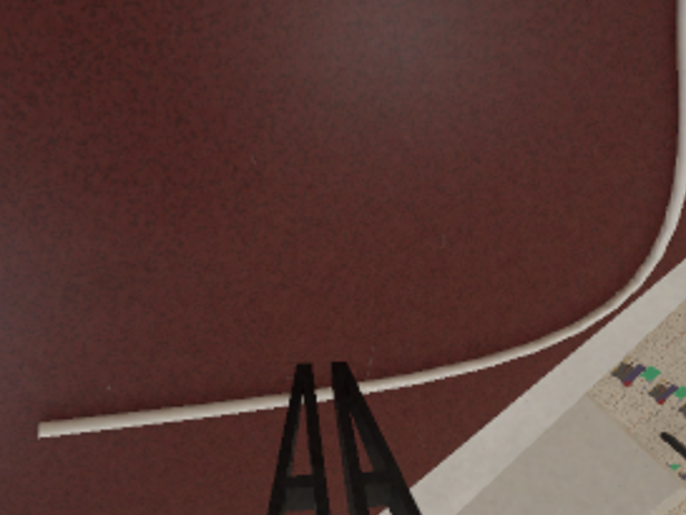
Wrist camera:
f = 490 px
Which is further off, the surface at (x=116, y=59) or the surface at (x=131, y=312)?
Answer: The surface at (x=131, y=312) is deeper.
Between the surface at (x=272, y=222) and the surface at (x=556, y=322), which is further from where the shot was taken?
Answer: The surface at (x=556, y=322) is the farther one.
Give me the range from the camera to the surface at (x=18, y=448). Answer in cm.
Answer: Somewhere near 16 cm.
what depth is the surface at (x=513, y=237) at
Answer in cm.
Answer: Close to 20 cm.
